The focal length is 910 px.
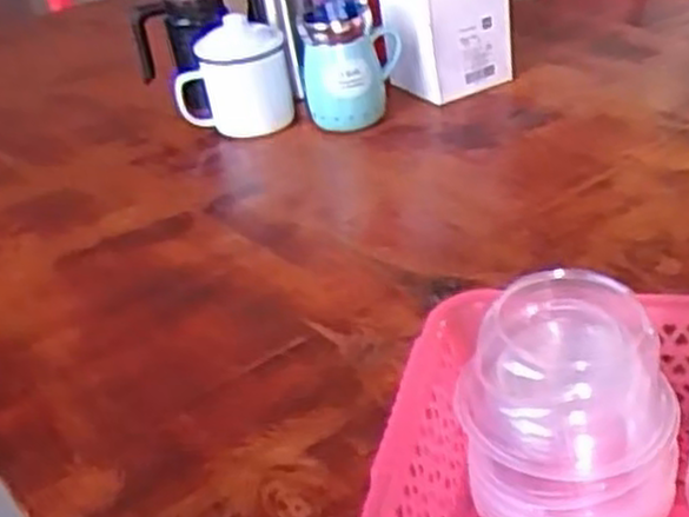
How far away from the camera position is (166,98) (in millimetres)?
1125

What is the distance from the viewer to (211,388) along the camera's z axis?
65.9 centimetres

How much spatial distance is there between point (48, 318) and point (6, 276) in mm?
89

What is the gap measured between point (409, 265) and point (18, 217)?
40.0 cm

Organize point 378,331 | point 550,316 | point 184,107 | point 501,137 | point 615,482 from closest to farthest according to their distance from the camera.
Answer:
1. point 615,482
2. point 550,316
3. point 378,331
4. point 501,137
5. point 184,107

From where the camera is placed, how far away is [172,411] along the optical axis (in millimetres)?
645

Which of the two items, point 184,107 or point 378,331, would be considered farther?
point 184,107

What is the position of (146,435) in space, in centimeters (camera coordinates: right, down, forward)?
(-13.1, 11.9, 63.0)

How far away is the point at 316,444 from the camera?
0.588 meters

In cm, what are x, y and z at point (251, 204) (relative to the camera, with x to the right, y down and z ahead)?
(-8.7, -5.2, 89.8)

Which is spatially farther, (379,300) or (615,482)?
(379,300)

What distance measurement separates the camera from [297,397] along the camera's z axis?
0.635 m

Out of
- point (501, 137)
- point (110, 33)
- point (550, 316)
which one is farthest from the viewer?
point (110, 33)

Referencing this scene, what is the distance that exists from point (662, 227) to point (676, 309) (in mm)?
237

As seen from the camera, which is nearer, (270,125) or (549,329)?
(549,329)

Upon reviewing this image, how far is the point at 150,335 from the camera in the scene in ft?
2.412

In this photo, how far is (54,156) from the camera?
3.531 feet

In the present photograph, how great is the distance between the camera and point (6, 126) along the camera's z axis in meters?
1.174

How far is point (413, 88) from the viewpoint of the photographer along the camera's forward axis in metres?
1.052

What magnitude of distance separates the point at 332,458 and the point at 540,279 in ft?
0.608

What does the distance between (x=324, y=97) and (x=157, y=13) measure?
23.4 cm

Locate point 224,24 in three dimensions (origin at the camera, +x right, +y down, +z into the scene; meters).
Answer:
(-0.127, -0.254, 1.025)

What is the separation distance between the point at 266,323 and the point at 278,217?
0.583ft
